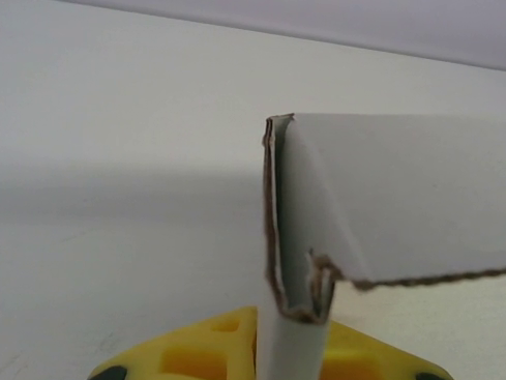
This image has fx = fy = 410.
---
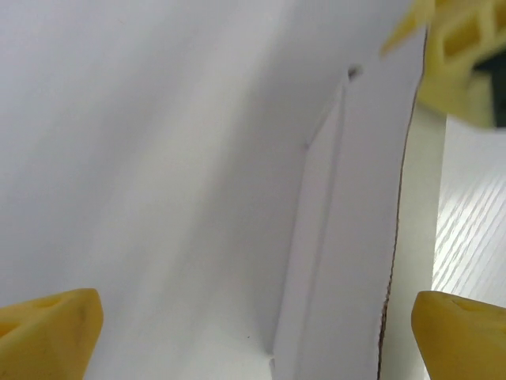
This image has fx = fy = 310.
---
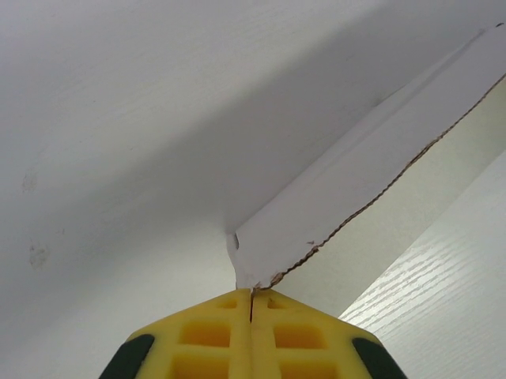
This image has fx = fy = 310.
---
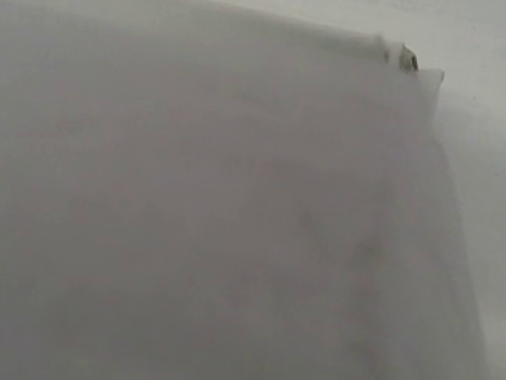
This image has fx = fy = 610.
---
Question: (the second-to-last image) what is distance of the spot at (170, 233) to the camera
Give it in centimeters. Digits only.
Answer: 22

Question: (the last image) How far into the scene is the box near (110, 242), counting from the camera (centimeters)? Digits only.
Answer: 12

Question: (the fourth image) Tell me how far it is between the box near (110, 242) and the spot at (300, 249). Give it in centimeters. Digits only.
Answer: 4

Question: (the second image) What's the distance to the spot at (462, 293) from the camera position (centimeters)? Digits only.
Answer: 20

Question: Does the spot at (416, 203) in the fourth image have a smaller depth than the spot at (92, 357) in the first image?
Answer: Yes.

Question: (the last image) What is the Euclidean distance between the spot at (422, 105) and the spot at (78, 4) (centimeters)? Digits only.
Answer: 11

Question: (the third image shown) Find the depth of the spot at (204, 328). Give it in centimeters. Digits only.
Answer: 7

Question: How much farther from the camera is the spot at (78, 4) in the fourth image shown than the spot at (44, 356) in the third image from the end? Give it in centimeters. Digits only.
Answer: 12

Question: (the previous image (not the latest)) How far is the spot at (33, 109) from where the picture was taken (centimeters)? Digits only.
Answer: 23

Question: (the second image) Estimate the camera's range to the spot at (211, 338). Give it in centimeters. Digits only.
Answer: 21

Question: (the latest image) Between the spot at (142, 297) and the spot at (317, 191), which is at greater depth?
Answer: spot at (317, 191)

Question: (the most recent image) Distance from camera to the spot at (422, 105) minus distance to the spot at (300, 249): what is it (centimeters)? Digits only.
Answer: 5

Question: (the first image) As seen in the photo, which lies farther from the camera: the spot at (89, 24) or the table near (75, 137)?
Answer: spot at (89, 24)

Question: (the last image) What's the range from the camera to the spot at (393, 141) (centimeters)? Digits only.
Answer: 16

